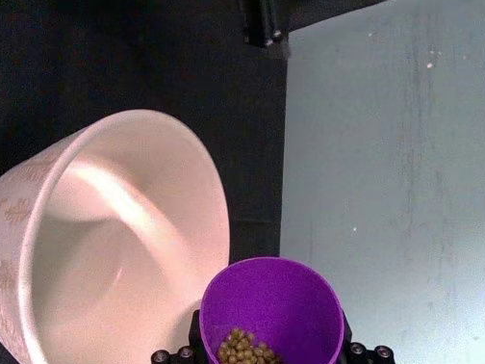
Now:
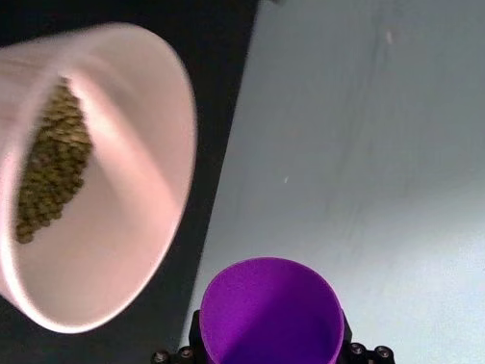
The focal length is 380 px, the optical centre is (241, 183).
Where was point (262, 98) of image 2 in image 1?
[313, 153]
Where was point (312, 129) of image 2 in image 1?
[371, 174]
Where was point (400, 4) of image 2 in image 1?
[434, 33]
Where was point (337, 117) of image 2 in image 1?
[394, 157]
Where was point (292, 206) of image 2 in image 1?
[366, 257]
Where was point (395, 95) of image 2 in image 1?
[452, 122]
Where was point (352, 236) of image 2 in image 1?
[442, 280]
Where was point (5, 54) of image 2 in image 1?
[33, 158]
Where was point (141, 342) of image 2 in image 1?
out of view
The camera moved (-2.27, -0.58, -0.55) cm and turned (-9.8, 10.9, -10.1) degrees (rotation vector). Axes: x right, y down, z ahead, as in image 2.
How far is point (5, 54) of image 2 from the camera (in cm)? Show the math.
Same point in image 1: (33, 158)
Lens distortion: small
With the camera's turn undone = (33, 158) rotated by (9.8, -10.9, 10.1) degrees = (-68, 33)
Disparity in x = -68 - 5 = -73 px
Pixels from centre = -68 - 241 = -309 px
Depth = (focal length * move right - pixels from centre * move ahead) / disparity = (380 * (-2.27) - (-309) * (-0.55)) / (-73) = (-862.6 - 169.95) / (-73) = -1032.55 / (-73) = 14.1 cm
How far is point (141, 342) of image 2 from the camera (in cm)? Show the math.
Same point in image 1: out of view, so can't triangulate
Depth by eye ≈ 40.5 cm
